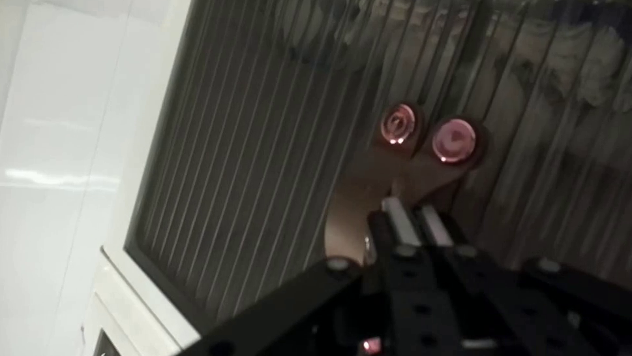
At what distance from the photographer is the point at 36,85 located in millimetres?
1506

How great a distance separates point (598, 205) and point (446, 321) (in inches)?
2.87

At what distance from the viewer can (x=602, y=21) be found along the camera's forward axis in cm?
14.0

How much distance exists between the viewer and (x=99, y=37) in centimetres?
119.2

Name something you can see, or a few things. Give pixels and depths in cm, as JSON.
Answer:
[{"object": "strap handle", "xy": [427, 174], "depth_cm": 16.1}]

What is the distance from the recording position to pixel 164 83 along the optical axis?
1.017ft

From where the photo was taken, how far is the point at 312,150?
0.703 ft

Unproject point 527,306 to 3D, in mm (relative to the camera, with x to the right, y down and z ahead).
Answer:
(44, 27, 99)

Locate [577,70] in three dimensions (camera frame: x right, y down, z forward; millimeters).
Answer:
(79, -32, 143)

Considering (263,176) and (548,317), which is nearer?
(548,317)

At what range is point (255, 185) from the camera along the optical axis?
0.782ft

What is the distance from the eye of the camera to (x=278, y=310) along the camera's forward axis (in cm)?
10.3

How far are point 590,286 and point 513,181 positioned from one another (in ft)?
0.155

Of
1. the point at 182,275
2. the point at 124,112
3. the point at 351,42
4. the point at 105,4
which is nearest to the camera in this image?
the point at 351,42

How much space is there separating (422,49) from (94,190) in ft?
3.530

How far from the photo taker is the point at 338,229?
176 mm

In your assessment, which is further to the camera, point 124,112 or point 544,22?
point 124,112

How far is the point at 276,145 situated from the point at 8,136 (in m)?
1.789
